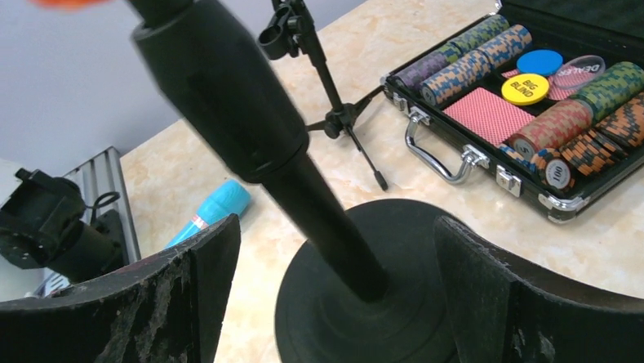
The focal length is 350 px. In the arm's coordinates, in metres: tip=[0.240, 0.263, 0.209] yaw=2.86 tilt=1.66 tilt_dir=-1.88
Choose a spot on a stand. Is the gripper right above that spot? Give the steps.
Stand: pixel (289, 34)
Spot straight below the gripper: below the picture
Error right in the picture: about -0.058 m
Error up in the picture: about 0.255 m
Picture right, in the arm's axes = (cos(yaw), sin(yaw)) = (cos(2.86), sin(2.86)) = (-0.961, 0.278)
Picture up, in the arm's axes = (-sin(yaw), cos(yaw)) = (-0.278, -0.961)
Move = error right * picture right + error up * picture up = -0.058 * (-0.961, 0.278) + 0.255 * (-0.278, -0.961) = (-0.015, -0.261) m
Target = tip + move = (0.240, 0.263) + (-0.015, -0.261) = (0.225, 0.002) m
Distance to move = sqrt((-0.015)^2 + (-0.261)^2) = 0.261 m
Lined up (within 0.02 m)? 0.261 >= 0.02, so no
